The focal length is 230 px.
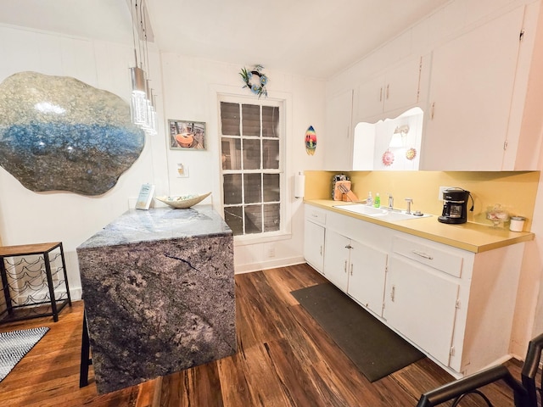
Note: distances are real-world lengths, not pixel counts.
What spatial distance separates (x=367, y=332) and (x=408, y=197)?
52.3 inches

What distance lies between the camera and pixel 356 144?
2.62 metres

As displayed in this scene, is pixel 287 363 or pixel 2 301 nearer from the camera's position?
pixel 287 363

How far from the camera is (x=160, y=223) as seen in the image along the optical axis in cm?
168

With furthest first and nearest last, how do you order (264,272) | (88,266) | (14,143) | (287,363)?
(264,272)
(14,143)
(287,363)
(88,266)

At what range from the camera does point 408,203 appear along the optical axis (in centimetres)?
217

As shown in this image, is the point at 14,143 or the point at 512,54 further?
the point at 14,143

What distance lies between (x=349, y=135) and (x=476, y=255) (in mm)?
1731

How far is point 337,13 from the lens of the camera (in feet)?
5.63

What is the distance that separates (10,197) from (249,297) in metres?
2.36

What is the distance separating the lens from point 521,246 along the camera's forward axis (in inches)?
57.8

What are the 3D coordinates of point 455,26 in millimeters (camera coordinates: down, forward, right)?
(-1221, 1580, 1268)

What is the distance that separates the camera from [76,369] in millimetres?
1526

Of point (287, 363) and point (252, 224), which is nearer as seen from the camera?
point (287, 363)

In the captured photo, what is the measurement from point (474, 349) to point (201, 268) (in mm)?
1757

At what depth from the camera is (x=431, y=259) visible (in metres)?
1.49

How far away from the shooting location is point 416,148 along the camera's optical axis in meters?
2.26

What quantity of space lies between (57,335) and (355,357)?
2.31 meters

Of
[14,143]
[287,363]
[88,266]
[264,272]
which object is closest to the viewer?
[88,266]

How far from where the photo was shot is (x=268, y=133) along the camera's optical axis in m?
2.90

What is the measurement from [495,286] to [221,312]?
68.0 inches

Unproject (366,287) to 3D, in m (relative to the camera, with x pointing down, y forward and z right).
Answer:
(0.74, 2.04, 0.85)

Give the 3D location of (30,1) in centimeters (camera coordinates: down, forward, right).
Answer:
(-141, 159, -167)
